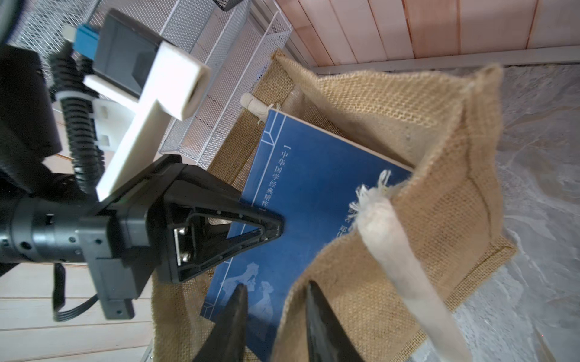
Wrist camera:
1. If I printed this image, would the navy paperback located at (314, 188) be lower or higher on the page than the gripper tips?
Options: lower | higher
higher
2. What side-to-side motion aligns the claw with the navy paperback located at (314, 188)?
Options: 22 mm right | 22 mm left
22 mm right
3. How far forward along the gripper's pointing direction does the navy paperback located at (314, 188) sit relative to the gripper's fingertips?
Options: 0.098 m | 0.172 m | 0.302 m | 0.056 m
0.056 m
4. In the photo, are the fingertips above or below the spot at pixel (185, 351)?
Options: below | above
above
